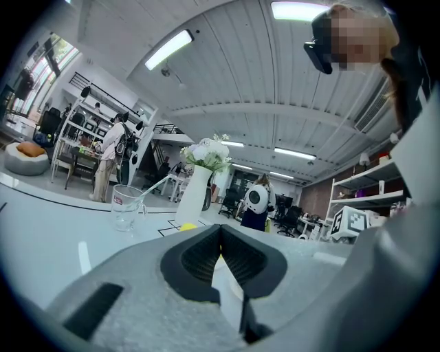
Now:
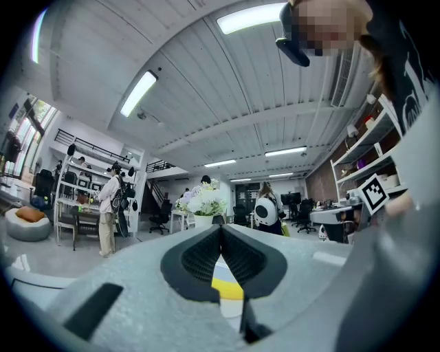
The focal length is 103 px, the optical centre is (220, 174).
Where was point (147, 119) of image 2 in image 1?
[170, 77]
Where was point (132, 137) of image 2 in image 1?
[149, 92]
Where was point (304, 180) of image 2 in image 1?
[301, 188]
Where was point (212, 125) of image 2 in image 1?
[232, 102]
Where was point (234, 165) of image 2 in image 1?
[241, 149]
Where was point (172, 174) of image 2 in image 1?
[177, 141]
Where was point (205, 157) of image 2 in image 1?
[216, 132]
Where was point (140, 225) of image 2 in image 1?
[135, 179]
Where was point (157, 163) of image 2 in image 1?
[165, 126]
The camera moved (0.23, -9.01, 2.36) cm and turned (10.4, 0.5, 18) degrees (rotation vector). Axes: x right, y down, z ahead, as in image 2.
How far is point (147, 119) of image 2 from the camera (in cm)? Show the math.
In image 1: (170, 77)
Lens distortion: too large to triangulate
Estimated depth ≈ 213.8 cm
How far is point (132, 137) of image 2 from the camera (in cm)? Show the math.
In image 1: (149, 92)
Lens distortion: too large to triangulate
Estimated depth ≈ 272.3 cm
